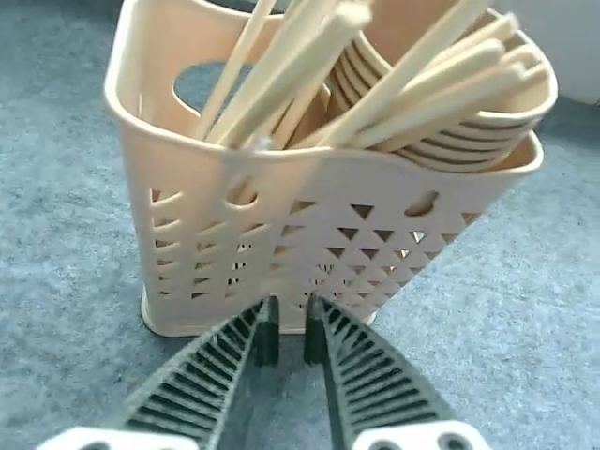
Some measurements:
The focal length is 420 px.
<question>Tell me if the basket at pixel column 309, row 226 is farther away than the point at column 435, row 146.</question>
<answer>Yep</answer>
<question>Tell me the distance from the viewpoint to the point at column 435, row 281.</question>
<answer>Roughly 11.7 inches</answer>
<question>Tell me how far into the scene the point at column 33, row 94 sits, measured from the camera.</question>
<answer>Roughly 12.0 inches</answer>
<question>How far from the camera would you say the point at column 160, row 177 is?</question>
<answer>Roughly 5.1 inches</answer>
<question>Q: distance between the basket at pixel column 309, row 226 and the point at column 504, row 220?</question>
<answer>Roughly 9.5 inches</answer>
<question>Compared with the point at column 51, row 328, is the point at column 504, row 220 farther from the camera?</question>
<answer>Yep</answer>
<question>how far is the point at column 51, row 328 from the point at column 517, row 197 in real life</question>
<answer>Roughly 13.9 inches</answer>
